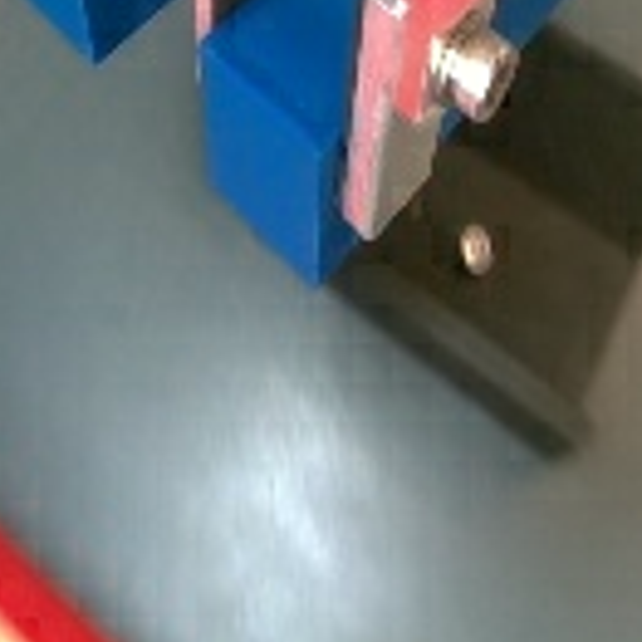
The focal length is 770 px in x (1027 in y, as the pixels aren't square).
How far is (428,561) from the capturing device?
0.26 meters

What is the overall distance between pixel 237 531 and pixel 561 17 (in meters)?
0.18

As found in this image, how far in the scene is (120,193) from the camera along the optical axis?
289mm

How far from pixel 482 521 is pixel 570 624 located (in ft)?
0.12

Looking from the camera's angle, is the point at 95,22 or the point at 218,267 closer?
the point at 95,22

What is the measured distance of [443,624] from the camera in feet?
0.84

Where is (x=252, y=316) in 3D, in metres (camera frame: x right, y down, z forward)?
(-0.025, -0.002, 0.277)

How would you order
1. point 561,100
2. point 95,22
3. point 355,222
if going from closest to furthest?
point 355,222
point 95,22
point 561,100

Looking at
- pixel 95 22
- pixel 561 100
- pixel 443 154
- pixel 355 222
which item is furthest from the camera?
pixel 443 154

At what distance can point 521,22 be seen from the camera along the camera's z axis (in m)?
0.18

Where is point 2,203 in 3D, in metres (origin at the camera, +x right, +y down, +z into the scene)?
(-0.126, -0.035, 0.294)

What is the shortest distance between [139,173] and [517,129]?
138mm

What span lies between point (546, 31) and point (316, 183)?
133mm

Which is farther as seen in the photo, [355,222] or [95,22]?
[95,22]

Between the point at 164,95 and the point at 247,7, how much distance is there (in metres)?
0.15

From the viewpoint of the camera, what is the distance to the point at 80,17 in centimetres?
17.9

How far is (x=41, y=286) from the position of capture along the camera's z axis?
0.29 meters

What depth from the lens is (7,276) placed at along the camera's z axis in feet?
0.95

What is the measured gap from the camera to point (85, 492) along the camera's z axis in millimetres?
273

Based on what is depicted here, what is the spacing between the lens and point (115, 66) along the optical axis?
298 millimetres

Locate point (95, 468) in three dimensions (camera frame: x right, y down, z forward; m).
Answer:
(-0.082, 0.040, 0.274)

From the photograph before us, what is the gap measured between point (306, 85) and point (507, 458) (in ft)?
0.49

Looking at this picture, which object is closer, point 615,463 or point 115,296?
point 615,463
